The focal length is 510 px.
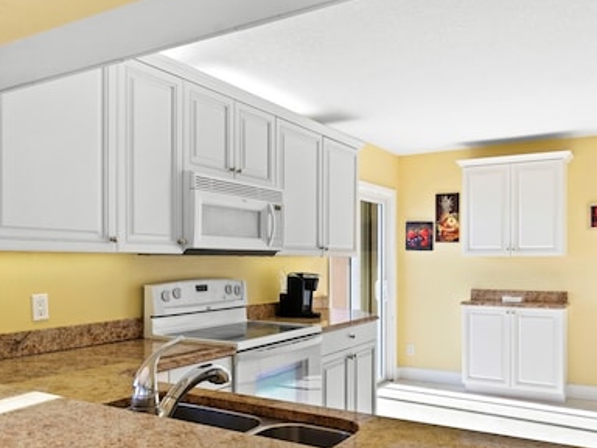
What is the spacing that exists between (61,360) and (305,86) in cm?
224

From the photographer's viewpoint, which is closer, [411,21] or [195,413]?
[195,413]

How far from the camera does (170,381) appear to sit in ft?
6.71

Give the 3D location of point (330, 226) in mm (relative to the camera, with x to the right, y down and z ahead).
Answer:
(250, 23, 3867)

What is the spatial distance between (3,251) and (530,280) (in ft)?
14.6

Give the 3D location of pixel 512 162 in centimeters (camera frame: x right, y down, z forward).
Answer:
(203, -58, 474)

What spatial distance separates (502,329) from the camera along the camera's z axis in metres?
4.60

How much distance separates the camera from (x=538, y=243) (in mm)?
4580

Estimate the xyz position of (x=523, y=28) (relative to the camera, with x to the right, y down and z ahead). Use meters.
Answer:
(1.13, -0.97, 2.54)

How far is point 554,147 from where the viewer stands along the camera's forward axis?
484 centimetres

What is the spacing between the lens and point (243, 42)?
2.85 metres

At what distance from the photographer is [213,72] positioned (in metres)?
3.33

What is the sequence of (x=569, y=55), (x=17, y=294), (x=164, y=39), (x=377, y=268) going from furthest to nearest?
(x=377, y=268) → (x=569, y=55) → (x=17, y=294) → (x=164, y=39)

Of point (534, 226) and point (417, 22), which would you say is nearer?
point (417, 22)

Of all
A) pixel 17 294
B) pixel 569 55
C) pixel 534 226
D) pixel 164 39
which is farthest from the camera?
pixel 534 226

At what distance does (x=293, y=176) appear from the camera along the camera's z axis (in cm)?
348

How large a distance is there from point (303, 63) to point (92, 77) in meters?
1.26

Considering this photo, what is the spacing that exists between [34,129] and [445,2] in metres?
1.79

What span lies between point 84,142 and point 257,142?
1138 millimetres

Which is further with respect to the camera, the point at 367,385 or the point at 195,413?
the point at 367,385

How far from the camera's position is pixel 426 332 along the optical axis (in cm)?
543

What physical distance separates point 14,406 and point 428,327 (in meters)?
4.84

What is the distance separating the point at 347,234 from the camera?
4.08 meters
